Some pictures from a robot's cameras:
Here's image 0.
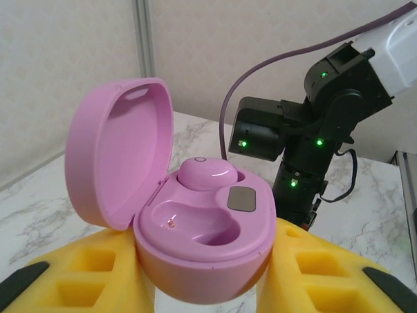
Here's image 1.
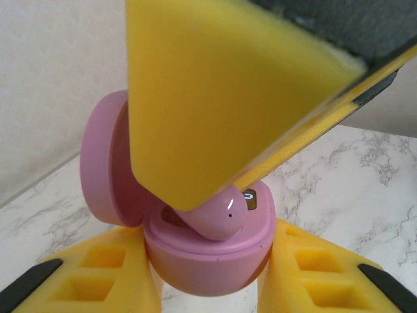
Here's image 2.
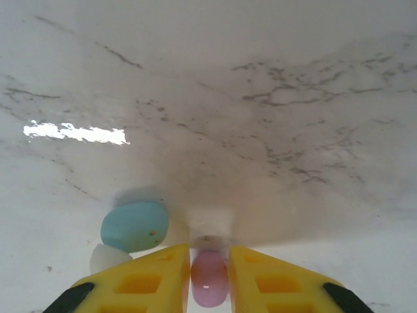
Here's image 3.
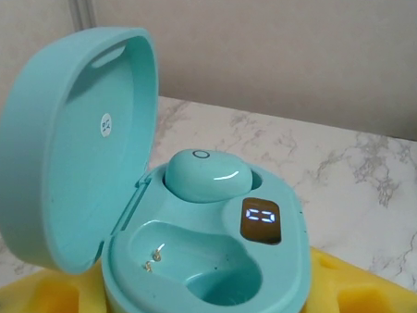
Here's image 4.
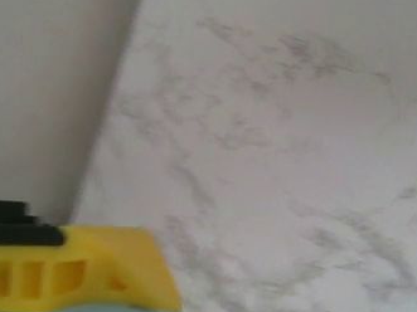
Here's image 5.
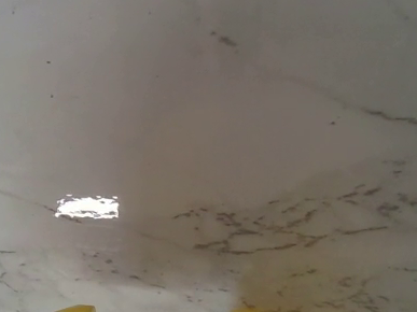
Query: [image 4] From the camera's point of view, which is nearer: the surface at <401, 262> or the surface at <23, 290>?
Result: The surface at <23, 290> is the nearer one.
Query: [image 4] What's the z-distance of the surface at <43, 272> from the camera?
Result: Depth: 5.6 inches.
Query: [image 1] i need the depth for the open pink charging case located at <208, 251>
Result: Roughly 2.3 inches.
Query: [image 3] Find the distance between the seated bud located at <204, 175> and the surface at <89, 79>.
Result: The distance is about 1.2 inches.
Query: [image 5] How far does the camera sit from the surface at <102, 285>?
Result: 4.0 inches, roughly.
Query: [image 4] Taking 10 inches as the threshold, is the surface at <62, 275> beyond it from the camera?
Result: no
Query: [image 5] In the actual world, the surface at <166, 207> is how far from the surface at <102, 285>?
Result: Looks like 1.2 inches.
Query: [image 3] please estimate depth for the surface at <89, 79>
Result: Maybe 2.7 inches.
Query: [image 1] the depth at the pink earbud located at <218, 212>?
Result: About 2.2 inches from the camera.
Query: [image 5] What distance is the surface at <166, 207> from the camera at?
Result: Estimated at 3.5 inches.
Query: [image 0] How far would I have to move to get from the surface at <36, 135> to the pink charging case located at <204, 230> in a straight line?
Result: Best guess: 25.4 inches.
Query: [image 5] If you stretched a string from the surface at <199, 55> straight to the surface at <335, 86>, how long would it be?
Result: My estimate is 0.9 inches.
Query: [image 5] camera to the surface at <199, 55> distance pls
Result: Roughly 3.0 inches.
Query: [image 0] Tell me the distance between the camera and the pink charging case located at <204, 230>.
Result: Maybe 2.9 inches.
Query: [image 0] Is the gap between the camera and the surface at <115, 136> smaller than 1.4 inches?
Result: no
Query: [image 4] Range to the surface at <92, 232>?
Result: Depth: 5.6 inches.
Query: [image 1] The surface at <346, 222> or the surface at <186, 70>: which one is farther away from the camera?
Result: The surface at <346, 222> is further.
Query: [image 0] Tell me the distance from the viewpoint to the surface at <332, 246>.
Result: 2.7 inches.
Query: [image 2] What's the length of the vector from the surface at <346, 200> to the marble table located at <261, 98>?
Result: They're about 1.9 inches apart.
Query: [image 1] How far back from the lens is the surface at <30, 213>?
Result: Estimated at 17.5 inches.
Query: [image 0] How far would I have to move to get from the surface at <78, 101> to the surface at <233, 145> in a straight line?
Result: Looks like 20.1 inches.
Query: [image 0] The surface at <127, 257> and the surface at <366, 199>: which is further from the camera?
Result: The surface at <366, 199> is the farther one.
